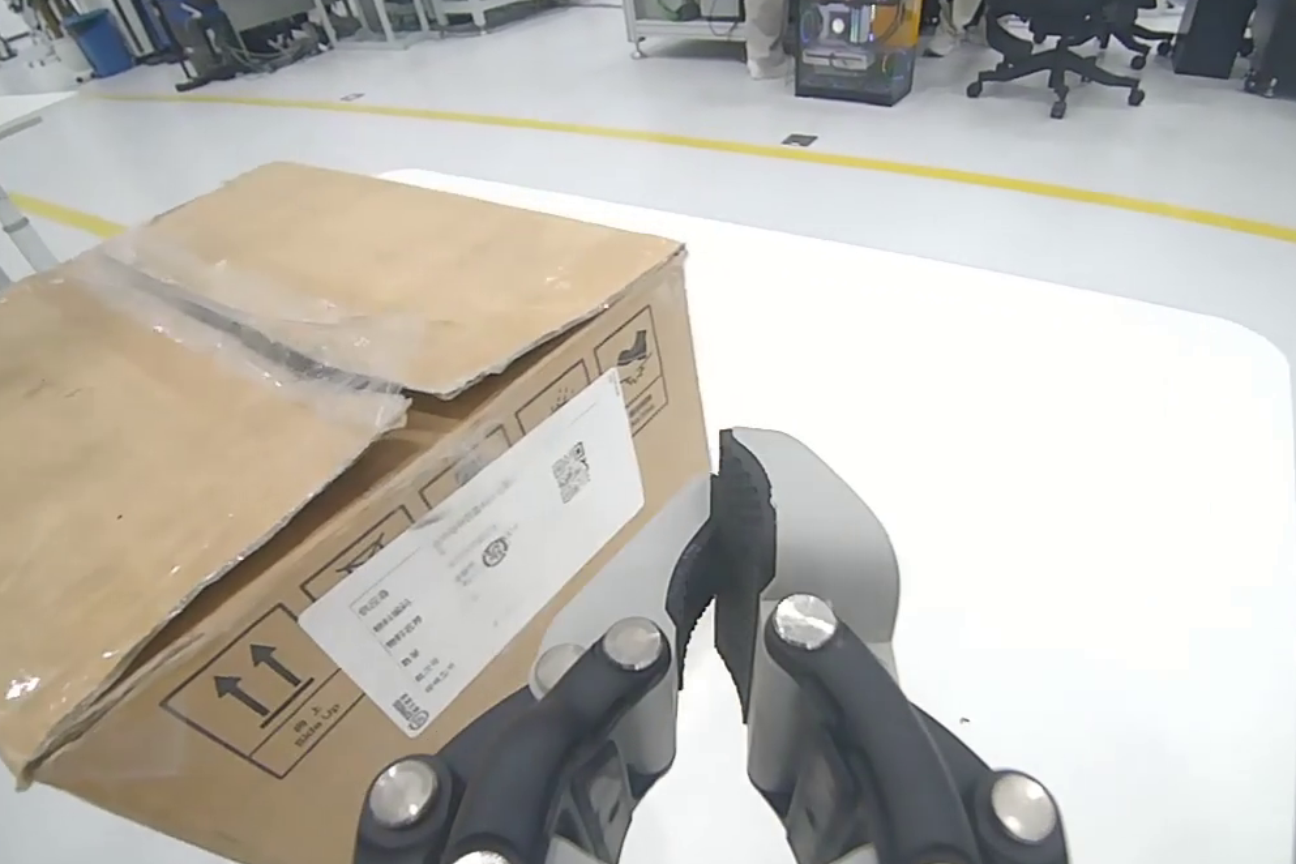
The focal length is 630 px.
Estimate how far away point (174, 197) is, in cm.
248.8
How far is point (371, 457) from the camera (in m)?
0.18
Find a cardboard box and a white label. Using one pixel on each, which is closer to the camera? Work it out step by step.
Cardboard box: pixel (179, 452), depth ≈ 18.0 cm
White label: pixel (457, 586), depth ≈ 20.8 cm
Depths: 18.0 < 20.8
Answer: cardboard box
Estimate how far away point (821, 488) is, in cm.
10.8
